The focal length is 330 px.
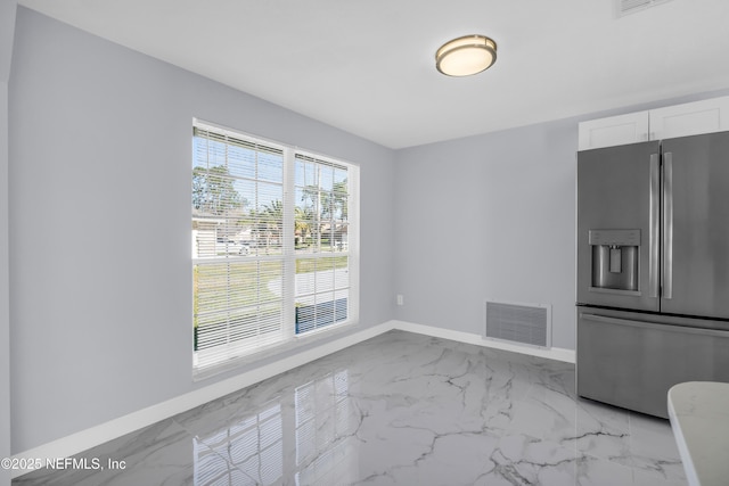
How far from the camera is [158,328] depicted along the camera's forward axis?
2.29 metres

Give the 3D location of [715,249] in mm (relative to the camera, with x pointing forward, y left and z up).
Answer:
(2072, -2206, -43)

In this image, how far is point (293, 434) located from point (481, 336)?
253 centimetres

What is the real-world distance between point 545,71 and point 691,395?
91.7 inches

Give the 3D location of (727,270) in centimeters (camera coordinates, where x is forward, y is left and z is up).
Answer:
(204, -224, -17)

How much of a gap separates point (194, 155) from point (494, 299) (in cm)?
336

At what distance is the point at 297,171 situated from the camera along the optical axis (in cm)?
336

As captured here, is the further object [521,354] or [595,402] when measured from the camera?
[521,354]

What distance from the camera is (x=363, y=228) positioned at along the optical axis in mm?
4117

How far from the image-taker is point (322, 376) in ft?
9.94

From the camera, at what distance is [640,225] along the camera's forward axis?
7.51ft

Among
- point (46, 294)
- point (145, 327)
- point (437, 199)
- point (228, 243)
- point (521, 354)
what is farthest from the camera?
point (437, 199)

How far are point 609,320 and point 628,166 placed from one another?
43.6 inches

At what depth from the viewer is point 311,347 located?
11.1 feet

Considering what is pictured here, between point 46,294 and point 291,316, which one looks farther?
point 291,316

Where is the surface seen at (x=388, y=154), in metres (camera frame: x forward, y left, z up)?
(4.52, -0.34, 1.22)

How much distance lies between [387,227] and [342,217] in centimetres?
83

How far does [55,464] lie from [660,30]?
4262 millimetres

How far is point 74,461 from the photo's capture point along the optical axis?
6.13 ft

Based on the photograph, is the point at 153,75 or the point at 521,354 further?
the point at 521,354

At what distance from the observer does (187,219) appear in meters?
2.43

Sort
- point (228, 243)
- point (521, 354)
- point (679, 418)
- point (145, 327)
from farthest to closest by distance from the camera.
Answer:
point (521, 354) → point (228, 243) → point (145, 327) → point (679, 418)

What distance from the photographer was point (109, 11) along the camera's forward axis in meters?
1.81
